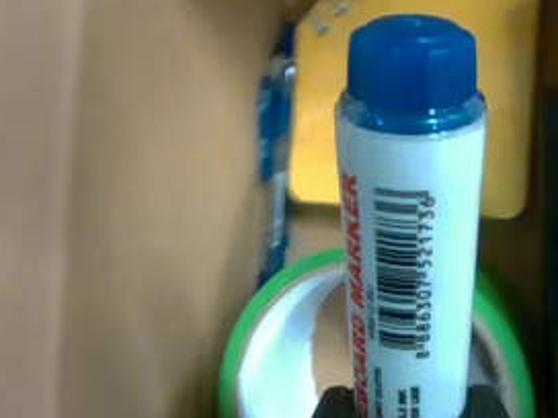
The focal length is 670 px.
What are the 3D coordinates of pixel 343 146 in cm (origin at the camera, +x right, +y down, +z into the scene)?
(0.7, -0.6, 6.7)

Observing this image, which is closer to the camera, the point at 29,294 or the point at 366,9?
the point at 29,294

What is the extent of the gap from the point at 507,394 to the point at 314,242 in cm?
9.1

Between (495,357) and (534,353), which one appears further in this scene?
(534,353)

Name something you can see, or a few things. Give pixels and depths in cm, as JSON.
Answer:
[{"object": "green tape roll", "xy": [238, 408], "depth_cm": 19.8}, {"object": "blue-capped marker", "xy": [407, 224], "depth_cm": 6.5}, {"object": "yellow packet", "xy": [509, 80], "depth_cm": 19.7}]

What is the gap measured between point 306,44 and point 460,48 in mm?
170

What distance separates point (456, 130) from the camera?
0.201 feet

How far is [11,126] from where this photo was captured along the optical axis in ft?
0.53

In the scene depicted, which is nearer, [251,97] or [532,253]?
[532,253]

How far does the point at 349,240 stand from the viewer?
0.232 feet

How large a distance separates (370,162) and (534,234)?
15.5cm

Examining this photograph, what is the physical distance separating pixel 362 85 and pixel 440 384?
0.118 ft

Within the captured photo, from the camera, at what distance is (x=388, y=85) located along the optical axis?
0.06 meters

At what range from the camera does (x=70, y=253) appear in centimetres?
16.3

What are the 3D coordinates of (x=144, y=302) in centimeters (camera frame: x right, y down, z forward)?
(-3.4, 2.4, 18.6)

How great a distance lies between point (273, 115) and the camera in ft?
0.76

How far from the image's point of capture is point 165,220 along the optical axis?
19.2 cm

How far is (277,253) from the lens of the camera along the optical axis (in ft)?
0.78
